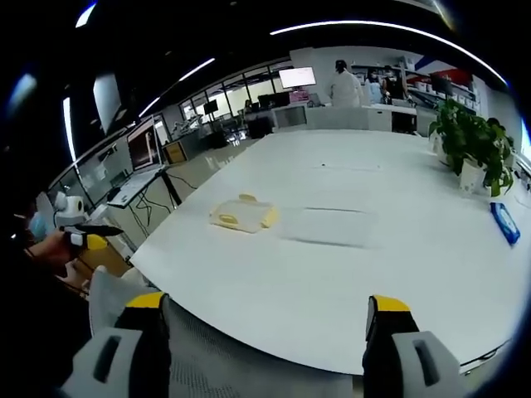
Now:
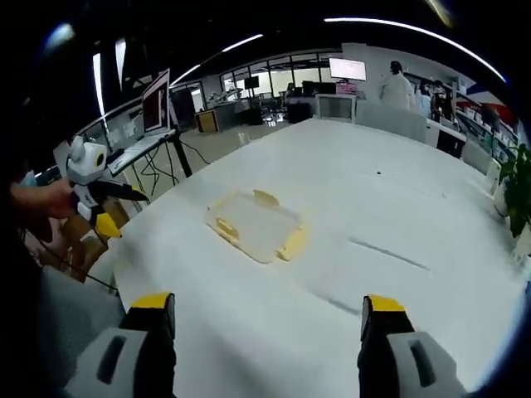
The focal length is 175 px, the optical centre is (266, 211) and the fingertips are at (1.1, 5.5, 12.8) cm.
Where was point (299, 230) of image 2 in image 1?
[271, 211]
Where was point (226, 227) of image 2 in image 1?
[228, 218]
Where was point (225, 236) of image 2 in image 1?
[226, 225]
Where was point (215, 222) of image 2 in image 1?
[218, 219]
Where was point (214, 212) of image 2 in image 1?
[215, 215]
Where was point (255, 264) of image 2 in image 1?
[247, 234]
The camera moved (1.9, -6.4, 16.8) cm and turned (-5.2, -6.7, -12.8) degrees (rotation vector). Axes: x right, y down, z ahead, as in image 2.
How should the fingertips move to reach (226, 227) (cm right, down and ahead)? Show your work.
In image 1: (228, 218)
Lens distortion: small
With the camera's turn undone = (228, 218) rotated by (5.2, 6.7, 12.8) degrees = (250, 196)
Disparity in y = 196 - 227 = -31 px
Pixels from centre = 196 - 211 = -15 px
Depth = (focal length · move down - pixels from centre · move ahead) / disparity = (175 · (-6.4) - (-15) · 16.8) / (-31) = (-1120 - (-252)) / (-31) = -868 / (-31) = 28.0 cm
Right of the camera = (x - centre x) · depth / focal length = (226 - 266) · 28.0 / 175 = -6.4 cm
Down from the camera = (y - centre y) · depth / focal length = (227 - 211) · 28.0 / 175 = 2.6 cm
Offset = (right, down, depth) - fingertips = (-6.4, 2.6, 28.0) - (1.1, 5.5, 12.8) = (-7.5, -2.9, 15.2) cm
Would closing now pinch that exact spot? no
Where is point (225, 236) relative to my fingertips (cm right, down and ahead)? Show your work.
In image 1: (226, 225)
Lens distortion: small
With the camera's turn undone = (226, 225) rotated by (5.2, 6.7, 12.8) degrees = (247, 202)
Disparity in y = 202 - 236 = -34 px
Pixels from centre = 202 - 211 = -9 px
Depth = (focal length · move down - pixels from centre · move ahead) / disparity = (175 · (-6.4) - (-9) · 16.8) / (-34) = (-1120 - (-151.2)) / (-34) = -968.8 / (-34) = 28.5 cm
Right of the camera ≈ -7.0 cm
Down from the camera ≈ 4.2 cm
Offset = (right, down, depth) - fingertips = (-7.0, 4.2, 28.5) - (1.1, 5.5, 12.8) = (-8.1, -1.3, 15.7) cm
Would closing now pinch that exact spot? no
